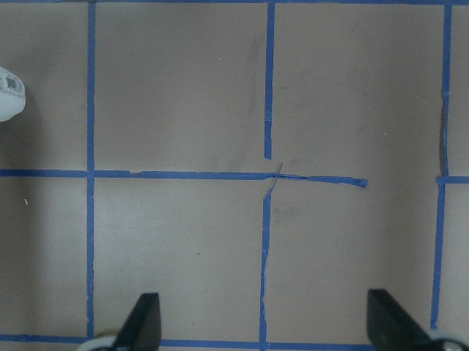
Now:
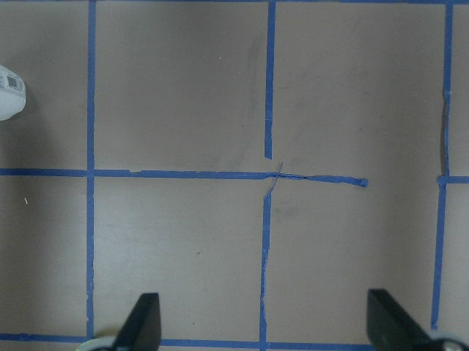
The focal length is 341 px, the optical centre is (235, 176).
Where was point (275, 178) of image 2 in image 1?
[275, 178]
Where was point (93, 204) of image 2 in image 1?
[93, 205]
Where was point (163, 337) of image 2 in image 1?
[163, 337]
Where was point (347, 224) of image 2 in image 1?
[347, 225]
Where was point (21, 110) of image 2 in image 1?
[21, 111]
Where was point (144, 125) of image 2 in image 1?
[144, 126]
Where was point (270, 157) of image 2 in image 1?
[269, 158]
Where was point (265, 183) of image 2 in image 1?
[265, 184]
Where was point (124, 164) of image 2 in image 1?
[124, 164]
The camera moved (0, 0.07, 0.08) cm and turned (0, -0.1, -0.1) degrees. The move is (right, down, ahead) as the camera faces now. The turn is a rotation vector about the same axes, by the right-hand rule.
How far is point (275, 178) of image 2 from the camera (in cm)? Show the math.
In image 1: (275, 178)
Lens distortion: small
Corrected for the turn = (275, 178) rotated by (0, 0.1, 0.1) degrees = (276, 178)
Parallax in x = 276 - 275 = 1 px, too small to triangulate
Depth by eye ≈ 46.3 cm
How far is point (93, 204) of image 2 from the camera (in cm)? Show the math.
In image 1: (93, 205)
Lens distortion: small
Corrected for the turn = (93, 205) rotated by (0, 0.1, 0.1) degrees = (94, 205)
Parallax in x = 94 - 93 = 1 px, too small to triangulate
Depth by eye ≈ 47.0 cm
